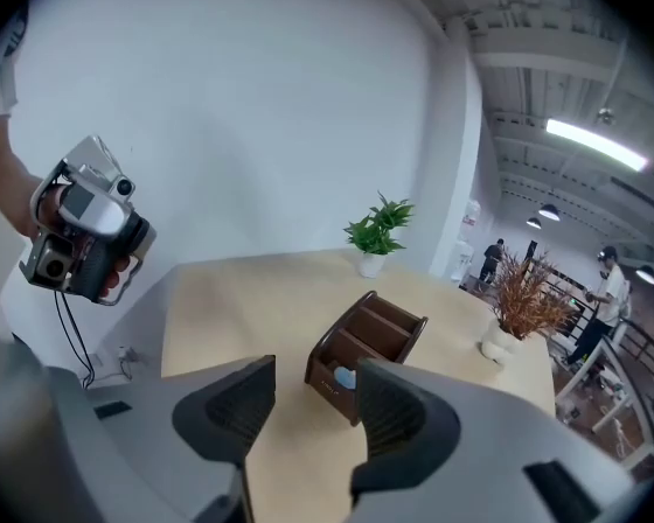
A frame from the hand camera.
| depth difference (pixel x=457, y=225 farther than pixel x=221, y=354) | 0.859m. |
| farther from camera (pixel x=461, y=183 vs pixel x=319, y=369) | Pixel x=461, y=183. |
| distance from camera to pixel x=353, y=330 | 0.239m. |
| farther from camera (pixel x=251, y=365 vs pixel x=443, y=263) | Pixel x=443, y=263. |
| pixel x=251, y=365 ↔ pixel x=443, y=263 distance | 1.413m. |
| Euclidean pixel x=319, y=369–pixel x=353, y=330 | 0.072m. |
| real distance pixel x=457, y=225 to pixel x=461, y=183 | 0.295m. |
